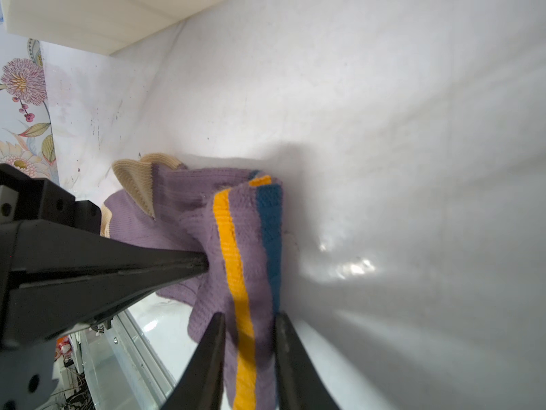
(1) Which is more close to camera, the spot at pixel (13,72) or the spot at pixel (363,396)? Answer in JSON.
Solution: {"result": "spot at pixel (363,396)"}
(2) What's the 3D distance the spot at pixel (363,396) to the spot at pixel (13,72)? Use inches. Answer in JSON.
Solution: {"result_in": 30.8}
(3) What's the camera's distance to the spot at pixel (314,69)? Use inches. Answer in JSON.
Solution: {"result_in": 3.1}
